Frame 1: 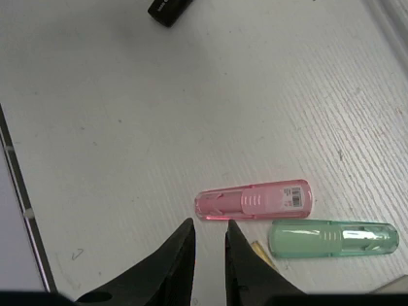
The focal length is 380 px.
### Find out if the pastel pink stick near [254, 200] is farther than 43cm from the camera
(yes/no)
no

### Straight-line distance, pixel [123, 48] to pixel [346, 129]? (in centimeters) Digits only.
19.5

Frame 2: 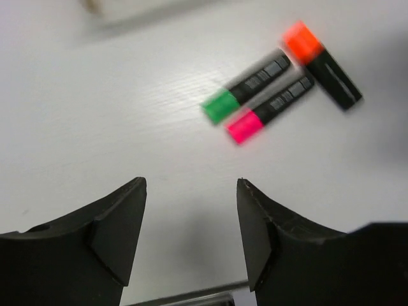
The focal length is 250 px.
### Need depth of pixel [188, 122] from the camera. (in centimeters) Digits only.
27.8

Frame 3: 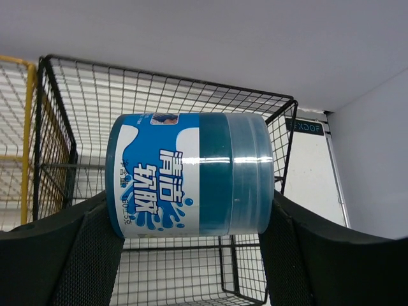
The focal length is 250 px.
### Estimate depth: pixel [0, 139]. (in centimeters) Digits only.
37.5

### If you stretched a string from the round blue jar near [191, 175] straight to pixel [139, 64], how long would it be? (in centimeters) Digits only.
42.6

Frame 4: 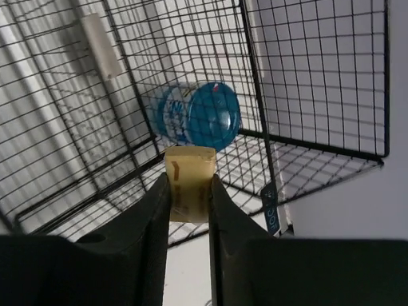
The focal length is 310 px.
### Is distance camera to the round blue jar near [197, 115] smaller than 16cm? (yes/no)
no

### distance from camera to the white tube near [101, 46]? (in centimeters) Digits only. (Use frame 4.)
26.5

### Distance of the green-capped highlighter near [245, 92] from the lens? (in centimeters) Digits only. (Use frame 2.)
25.9

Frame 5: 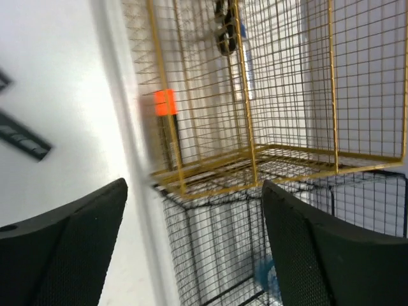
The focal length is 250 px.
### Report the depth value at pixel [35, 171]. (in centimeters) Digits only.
29.7

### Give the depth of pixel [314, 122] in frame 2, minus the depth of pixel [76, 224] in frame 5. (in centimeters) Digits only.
18.0

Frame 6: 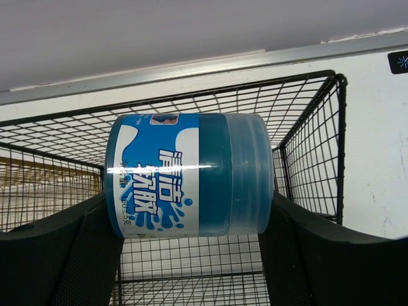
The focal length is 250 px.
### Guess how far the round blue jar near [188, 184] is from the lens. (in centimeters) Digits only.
9.7

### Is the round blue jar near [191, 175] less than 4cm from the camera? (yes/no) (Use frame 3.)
no

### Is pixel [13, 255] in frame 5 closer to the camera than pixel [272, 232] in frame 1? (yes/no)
yes

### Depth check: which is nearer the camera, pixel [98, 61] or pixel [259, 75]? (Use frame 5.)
pixel [98, 61]

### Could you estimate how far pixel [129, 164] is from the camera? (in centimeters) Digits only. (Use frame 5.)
35.4

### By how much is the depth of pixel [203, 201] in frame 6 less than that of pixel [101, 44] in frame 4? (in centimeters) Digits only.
16.5

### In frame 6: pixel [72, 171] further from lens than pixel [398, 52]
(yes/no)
no

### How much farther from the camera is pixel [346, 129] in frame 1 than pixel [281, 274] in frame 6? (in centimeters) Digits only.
17.4

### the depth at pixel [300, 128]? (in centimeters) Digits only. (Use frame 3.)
60.3

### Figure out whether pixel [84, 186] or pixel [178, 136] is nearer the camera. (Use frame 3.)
pixel [178, 136]

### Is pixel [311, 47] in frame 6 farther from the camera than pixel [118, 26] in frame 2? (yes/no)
yes

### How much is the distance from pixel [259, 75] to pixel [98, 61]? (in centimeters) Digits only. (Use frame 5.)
27.5

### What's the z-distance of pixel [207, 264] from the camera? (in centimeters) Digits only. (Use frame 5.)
44.1

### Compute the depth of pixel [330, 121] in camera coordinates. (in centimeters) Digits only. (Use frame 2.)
27.1

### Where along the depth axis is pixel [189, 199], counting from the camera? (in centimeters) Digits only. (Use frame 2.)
28.1

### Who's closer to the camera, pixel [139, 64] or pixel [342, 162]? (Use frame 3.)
pixel [139, 64]

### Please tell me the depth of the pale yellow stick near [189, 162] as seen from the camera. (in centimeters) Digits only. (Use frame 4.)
12.9

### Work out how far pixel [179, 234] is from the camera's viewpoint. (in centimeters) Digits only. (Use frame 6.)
11.1

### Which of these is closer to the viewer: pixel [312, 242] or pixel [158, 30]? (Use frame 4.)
pixel [312, 242]

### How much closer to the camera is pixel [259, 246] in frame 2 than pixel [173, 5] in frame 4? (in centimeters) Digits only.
26.0

